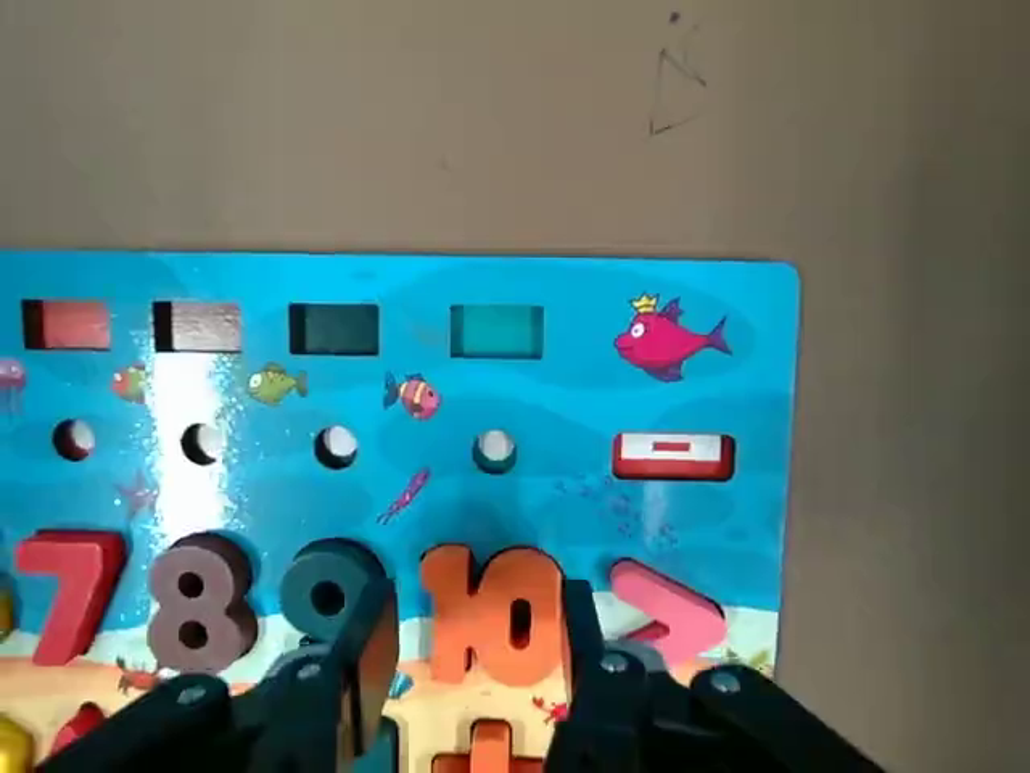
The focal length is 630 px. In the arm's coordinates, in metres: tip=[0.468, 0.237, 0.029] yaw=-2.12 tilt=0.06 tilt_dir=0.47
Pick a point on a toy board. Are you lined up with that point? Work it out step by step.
Toy board: at (298, 427)
Where the gripper would land: (488, 583)
Gap right in the picture ≈ -0.054 m
Gap up in the picture ≈ 0.042 m
Picture right, in the arm's axes = (cos(yaw), sin(yaw)) = (cos(-2.12), sin(-2.12)) = (-0.522, -0.853)
Picture up, in the arm's axes = (-sin(yaw), cos(yaw)) = (0.853, -0.522)
Move = gap right × picture right + gap up × picture up = -0.054 × (-0.522, -0.853) + 0.042 × (0.853, -0.522) = (0.064, 0.024) m
Goal = tip + move = (0.468, 0.237) + (0.064, 0.024) = (0.532, 0.261) m
Length of the move = √(0.064² + 0.024²) = 0.068 m
Lined up (within 0.02 m)? 0.068 ≥ 0.02, so no
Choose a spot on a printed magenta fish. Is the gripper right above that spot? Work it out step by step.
Printed magenta fish: at (655, 345)
Where the gripper would land: (488, 583)
Gap right in the picture ≈ 0.046 m
Gap up in the picture ≈ 0.065 m
Picture right, in the arm's axes = (cos(yaw), sin(yaw)) = (cos(-2.12), sin(-2.12)) = (-0.522, -0.853)
Picture up, in the arm's axes = (-sin(yaw), cos(yaw)) = (0.853, -0.522)
Move = gap right × picture right + gap up × picture up = 0.046 × (-0.522, -0.853) + 0.065 × (0.853, -0.522) = (0.031, -0.073) m
Goal = tip + move = (0.468, 0.237) + (0.031, -0.073) = (0.499, 0.164) m
Length of the move = √(0.031² + (-0.073)²) = 0.079 m
Lined up (within 0.02 m)? 0.079 ≥ 0.02, so no
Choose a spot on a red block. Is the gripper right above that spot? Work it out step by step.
Red block: at (84, 559)
Where the gripper would land: (488, 583)
Gap right in the picture ≈ -0.116 m
Gap up in the picture ≈ 0.005 m
Picture right, in the arm's axes = (cos(yaw), sin(yaw)) = (cos(-2.12), sin(-2.12)) = (-0.522, -0.853)
Picture up, in the arm's axes = (-sin(yaw), cos(yaw)) = (0.853, -0.522)
Move = gap right × picture right + gap up × picture up = -0.116 × (-0.522, -0.853) + 0.005 × (0.853, -0.522) = (0.065, 0.096) m
Goal = tip + move = (0.468, 0.237) + (0.065, 0.096) = (0.533, 0.333) m
Length of the move = √(0.065² + 0.096²) = 0.116 m
Lined up (within 0.02 m)? 0.116 ≥ 0.02, so no
